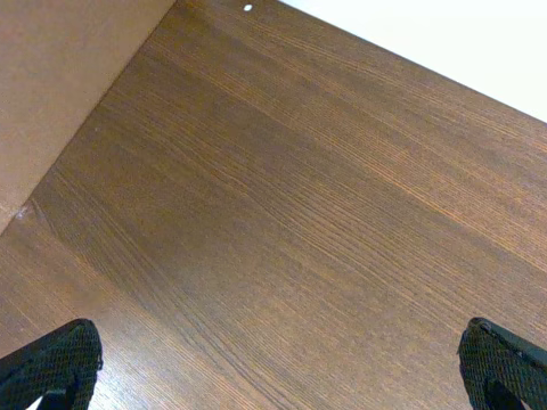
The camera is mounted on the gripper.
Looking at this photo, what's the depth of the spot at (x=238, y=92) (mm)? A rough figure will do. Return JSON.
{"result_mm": 484}
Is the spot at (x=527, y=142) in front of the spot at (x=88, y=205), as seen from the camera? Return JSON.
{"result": true}
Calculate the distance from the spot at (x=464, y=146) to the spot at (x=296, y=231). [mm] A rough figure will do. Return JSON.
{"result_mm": 214}
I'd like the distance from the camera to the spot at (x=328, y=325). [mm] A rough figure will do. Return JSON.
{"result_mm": 394}
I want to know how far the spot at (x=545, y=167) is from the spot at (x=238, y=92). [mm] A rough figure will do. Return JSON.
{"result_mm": 369}
